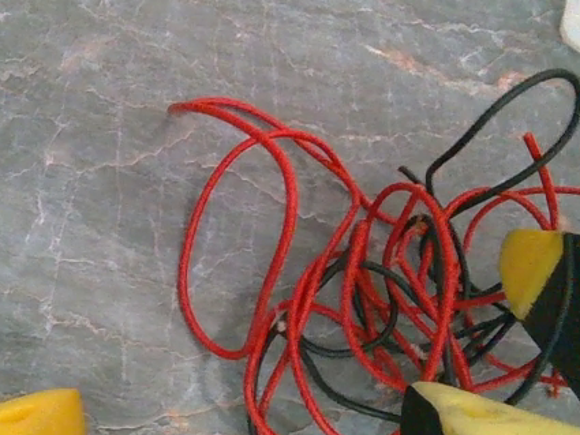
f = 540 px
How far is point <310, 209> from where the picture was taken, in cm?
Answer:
24.0 cm from the camera.
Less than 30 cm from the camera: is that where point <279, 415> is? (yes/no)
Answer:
yes
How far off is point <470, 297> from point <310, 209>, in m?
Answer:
Somewhere around 0.092 m.
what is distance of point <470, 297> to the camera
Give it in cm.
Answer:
Depth: 26.7 cm.
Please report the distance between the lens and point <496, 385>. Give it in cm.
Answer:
It's roughly 26.1 cm from the lens.
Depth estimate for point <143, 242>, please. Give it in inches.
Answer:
7.8 in, roughly.
